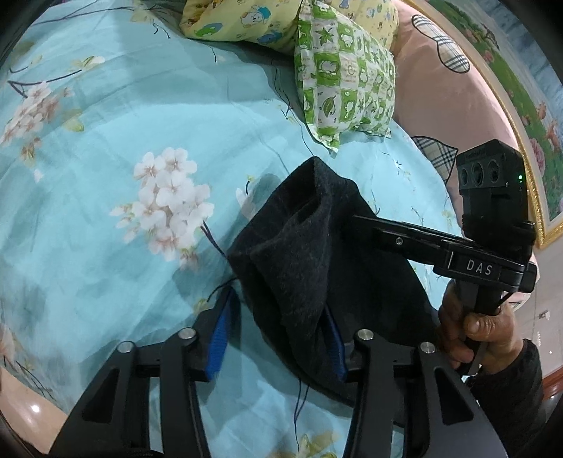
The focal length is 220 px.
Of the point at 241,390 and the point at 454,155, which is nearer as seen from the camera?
the point at 241,390

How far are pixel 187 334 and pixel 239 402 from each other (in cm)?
5.6

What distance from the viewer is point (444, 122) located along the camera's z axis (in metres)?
0.40

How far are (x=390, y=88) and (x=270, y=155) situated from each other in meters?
0.35

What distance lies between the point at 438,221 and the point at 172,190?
0.59m

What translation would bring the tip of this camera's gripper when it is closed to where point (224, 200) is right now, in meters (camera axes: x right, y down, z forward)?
(-0.032, -0.057, 0.000)

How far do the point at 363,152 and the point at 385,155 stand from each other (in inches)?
4.93

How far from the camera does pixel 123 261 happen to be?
0.09m

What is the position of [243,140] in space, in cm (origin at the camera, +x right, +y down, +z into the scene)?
(-2.7, -7.7, 16.2)

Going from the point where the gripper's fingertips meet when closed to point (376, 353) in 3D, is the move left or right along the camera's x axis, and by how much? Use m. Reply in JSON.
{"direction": "right", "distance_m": 0.037}

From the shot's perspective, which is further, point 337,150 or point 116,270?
point 337,150

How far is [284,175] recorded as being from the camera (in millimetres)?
173

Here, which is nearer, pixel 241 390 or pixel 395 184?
pixel 241 390

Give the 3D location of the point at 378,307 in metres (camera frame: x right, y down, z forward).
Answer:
(0.083, 0.058, 0.156)

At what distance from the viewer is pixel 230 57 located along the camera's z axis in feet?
0.63

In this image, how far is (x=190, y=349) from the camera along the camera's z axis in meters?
0.07

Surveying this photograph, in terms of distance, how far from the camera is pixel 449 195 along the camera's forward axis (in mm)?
515

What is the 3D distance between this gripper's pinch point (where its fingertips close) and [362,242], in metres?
0.07

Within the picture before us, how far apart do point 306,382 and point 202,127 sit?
191 mm

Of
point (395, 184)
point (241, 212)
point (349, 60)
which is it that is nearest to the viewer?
point (241, 212)

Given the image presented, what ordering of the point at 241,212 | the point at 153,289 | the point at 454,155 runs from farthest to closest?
1. the point at 454,155
2. the point at 241,212
3. the point at 153,289

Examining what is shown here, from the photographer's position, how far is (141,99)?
109 mm

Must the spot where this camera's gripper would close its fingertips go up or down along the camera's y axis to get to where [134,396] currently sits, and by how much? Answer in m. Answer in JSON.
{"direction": "down", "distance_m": 0.020}

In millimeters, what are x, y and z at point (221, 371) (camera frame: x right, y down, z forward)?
(-29, 70, 94)

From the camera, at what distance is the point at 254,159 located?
0.524 feet

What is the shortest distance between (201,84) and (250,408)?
24.5 centimetres

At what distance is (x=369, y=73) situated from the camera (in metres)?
0.24
